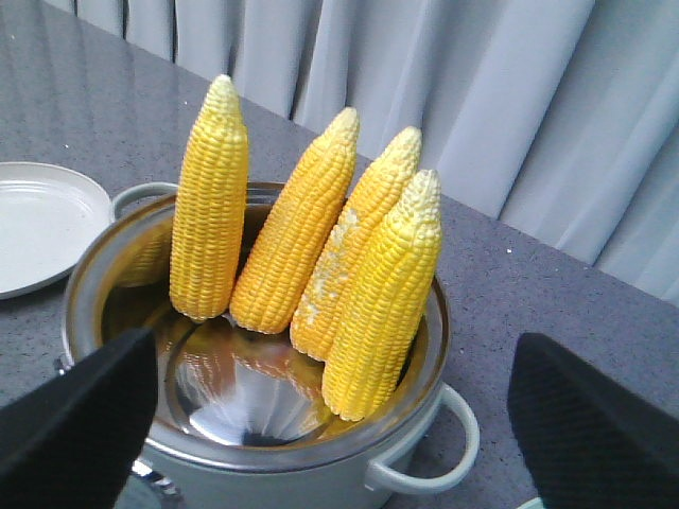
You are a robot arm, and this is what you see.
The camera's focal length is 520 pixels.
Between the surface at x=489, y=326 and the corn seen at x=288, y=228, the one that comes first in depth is the corn seen at x=288, y=228.
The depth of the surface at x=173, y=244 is 378 mm.
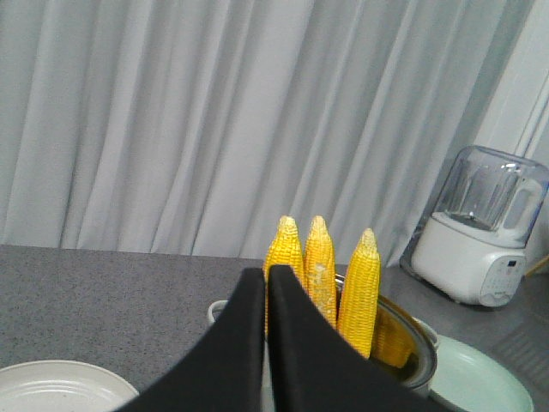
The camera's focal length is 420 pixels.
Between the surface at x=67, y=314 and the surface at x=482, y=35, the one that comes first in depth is the surface at x=67, y=314.
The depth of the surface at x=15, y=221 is 720 mm.
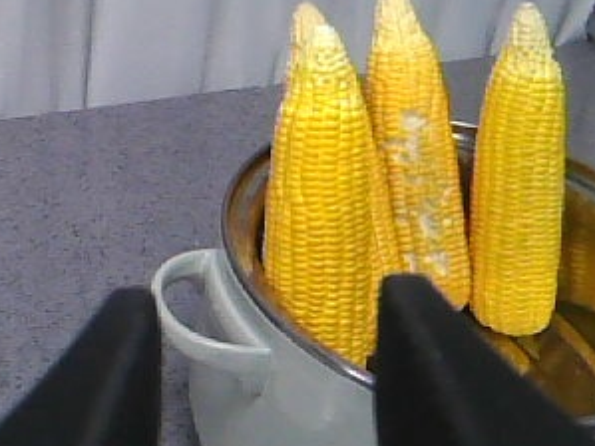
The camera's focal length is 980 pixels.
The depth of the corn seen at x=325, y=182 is 426 mm.
